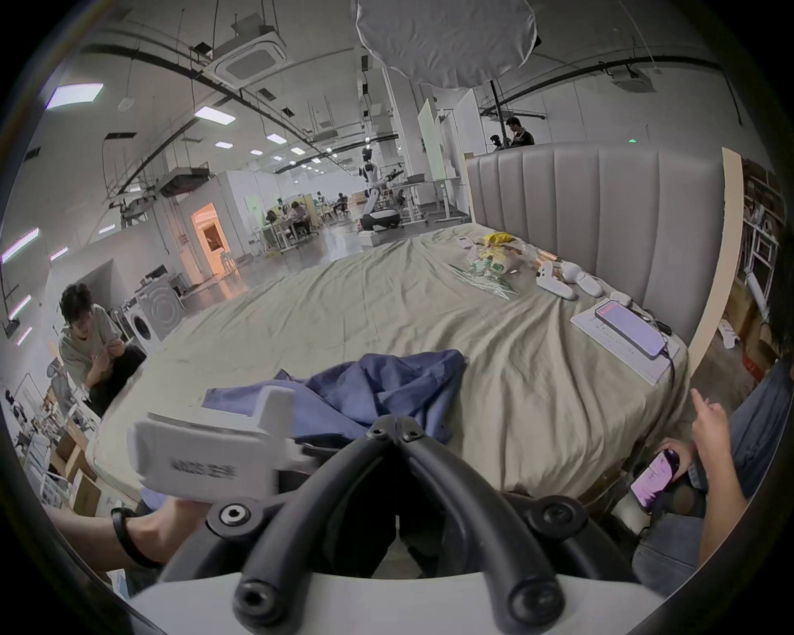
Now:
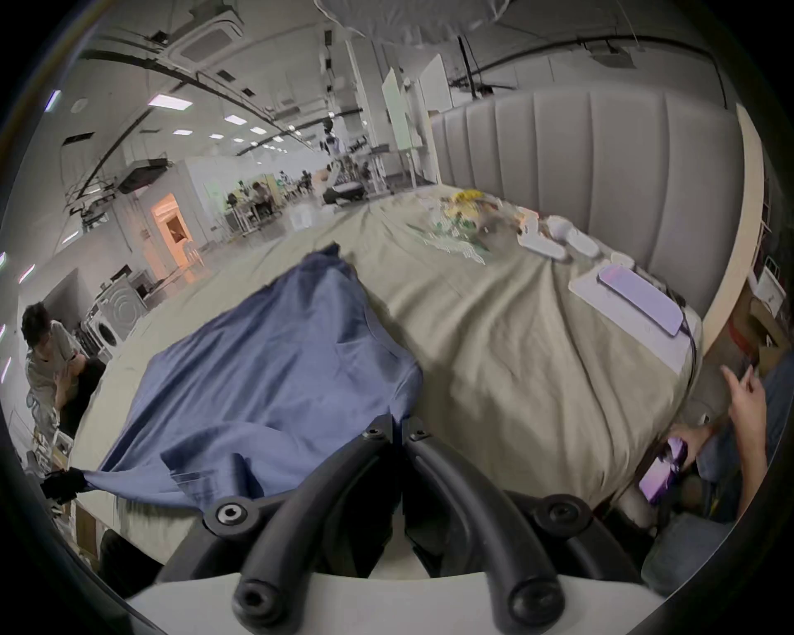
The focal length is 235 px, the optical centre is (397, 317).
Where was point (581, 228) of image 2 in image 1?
[588, 270]
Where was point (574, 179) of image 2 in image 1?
[585, 227]
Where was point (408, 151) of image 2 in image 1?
[442, 182]
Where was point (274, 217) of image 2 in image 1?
[311, 237]
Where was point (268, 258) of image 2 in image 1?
[322, 281]
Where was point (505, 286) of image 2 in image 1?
[523, 318]
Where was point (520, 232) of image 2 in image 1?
[538, 275]
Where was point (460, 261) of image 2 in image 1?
[490, 297]
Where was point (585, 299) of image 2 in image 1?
[582, 329]
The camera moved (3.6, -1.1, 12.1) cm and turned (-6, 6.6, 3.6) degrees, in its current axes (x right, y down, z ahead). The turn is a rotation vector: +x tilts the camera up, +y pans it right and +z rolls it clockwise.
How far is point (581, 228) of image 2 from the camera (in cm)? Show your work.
Same point in image 1: (588, 270)
Lens distortion: too large to triangulate
Depth ~ 39.9 cm
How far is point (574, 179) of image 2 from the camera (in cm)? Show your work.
Same point in image 1: (585, 227)
Lens distortion: too large to triangulate
Depth ~ 35.3 cm
